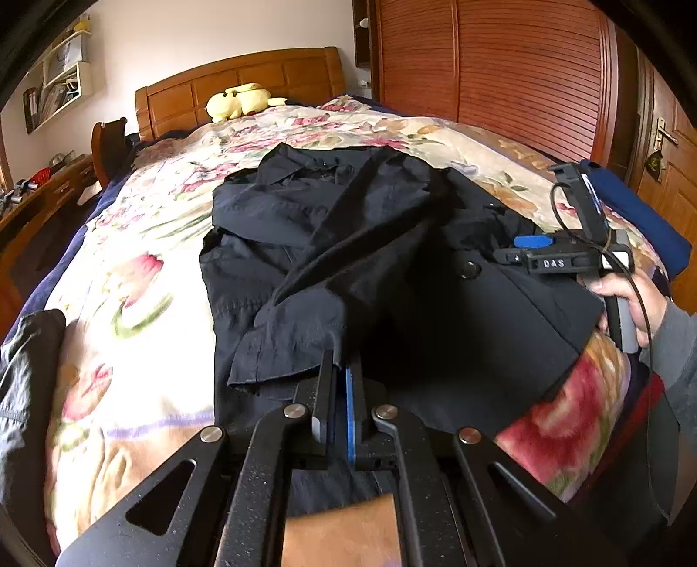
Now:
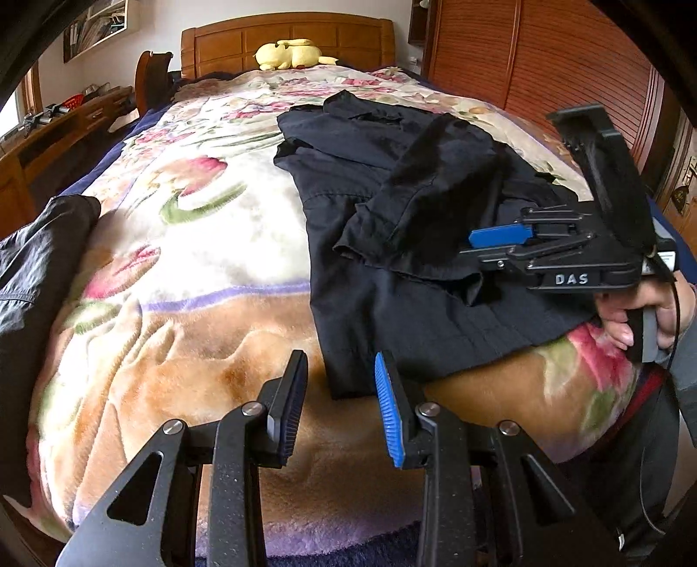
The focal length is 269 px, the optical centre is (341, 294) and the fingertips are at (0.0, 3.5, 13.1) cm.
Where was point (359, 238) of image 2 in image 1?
[247, 370]
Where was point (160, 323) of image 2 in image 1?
[116, 450]
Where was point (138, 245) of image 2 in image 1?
[96, 364]
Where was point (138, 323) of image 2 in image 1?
[102, 448]
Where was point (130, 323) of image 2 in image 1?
[97, 448]
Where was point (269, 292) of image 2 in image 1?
[187, 423]
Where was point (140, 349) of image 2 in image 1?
[105, 474]
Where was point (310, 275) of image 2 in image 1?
[214, 407]
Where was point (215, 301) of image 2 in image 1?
[150, 432]
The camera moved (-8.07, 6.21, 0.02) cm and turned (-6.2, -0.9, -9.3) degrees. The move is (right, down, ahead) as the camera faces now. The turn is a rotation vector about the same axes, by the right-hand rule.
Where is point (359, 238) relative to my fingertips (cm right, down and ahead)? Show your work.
In image 1: (247, 370)
Lens distortion: small
Corrected for the turn = (247, 370) rotated by (6.2, 0.9, 9.3) degrees = (245, 324)
Shift in x = 245 − 359 = -114 px
Pixels from centre = 245 − 341 = -96 px
Depth = (focal length × move right − pixels from centre × move ahead) ÷ shift = (269 × (-8.07) − (-96) × 0.02) ÷ (-114) = (-2170.83 − (-1.92)) ÷ (-114) = -2168.91 ÷ (-114) = 19.0 cm
Right of the camera = (x − centre x) × depth ÷ focal length = (359 − 341) × 19.0 ÷ 269 = 1.3 cm
Down from the camera = (y − centre y) × depth ÷ focal length = (238 − 294) × 19.0 ÷ 269 = -4.0 cm
From the fingertips = (right, down, depth) − fingertips = (1.3, -4.0, 19.0) − (0.0, 3.5, 13.1) = (1.3, -7.5, 5.9) cm
Between the fingers? no
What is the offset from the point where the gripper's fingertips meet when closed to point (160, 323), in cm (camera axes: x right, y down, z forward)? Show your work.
In image 1: (116, 450)
Lens distortion: too large to triangulate
Depth by eye ≈ 14.6 cm
Right of the camera ≈ -11.7 cm
Down from the camera ≈ 1.9 cm
From the fingertips = (right, down, depth) − fingertips = (-11.7, 1.9, 14.6) − (0.0, 3.5, 13.1) = (-11.7, -1.6, 1.5) cm
Between the fingers? no
